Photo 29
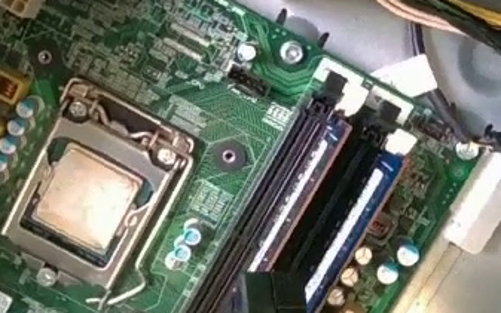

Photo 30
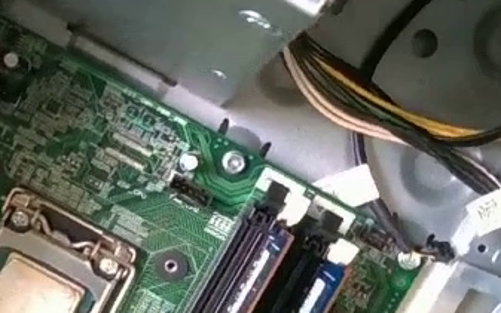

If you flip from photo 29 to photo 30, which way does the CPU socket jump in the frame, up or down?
down
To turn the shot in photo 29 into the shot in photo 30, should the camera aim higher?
yes
